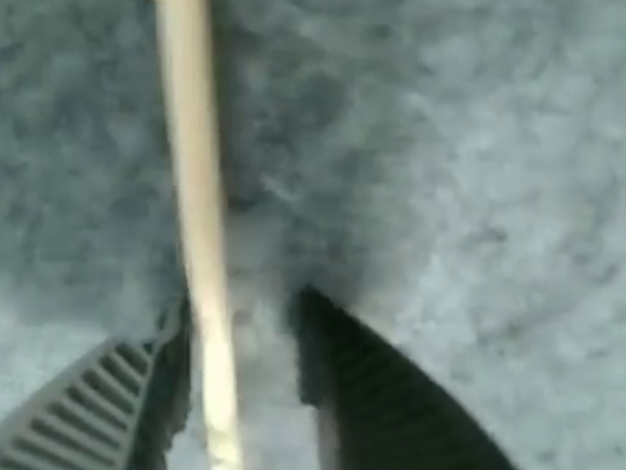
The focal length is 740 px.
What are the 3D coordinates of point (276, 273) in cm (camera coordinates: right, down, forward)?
(-0.6, 0.6, 12.4)

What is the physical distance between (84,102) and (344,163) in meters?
0.04

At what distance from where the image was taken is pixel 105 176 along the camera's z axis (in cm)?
11.1

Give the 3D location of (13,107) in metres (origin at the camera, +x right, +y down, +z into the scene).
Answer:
(-0.043, -0.018, 0.103)

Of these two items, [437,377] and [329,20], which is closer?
[329,20]

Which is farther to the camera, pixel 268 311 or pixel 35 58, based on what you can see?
pixel 268 311

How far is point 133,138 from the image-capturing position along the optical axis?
4.28 inches

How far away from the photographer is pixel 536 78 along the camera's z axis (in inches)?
4.55

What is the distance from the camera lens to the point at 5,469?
8.4 cm

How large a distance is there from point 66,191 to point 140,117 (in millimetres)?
17

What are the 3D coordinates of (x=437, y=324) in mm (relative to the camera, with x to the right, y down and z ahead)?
(22, 16, 134)

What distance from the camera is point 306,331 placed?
11.9 cm

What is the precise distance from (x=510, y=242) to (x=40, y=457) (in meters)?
0.08

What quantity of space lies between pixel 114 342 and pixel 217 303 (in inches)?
0.78

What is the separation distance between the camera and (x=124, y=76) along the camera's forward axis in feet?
0.34

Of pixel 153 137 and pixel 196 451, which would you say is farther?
pixel 196 451

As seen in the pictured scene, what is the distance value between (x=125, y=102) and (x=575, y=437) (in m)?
0.11

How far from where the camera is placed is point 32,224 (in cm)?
11.2

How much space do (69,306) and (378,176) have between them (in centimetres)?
5.5

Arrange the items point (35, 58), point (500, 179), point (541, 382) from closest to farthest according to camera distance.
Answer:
point (35, 58), point (500, 179), point (541, 382)

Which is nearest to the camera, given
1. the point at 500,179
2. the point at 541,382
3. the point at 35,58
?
the point at 35,58

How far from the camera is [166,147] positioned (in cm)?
11.0

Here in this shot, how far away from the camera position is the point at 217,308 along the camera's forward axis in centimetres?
12.3
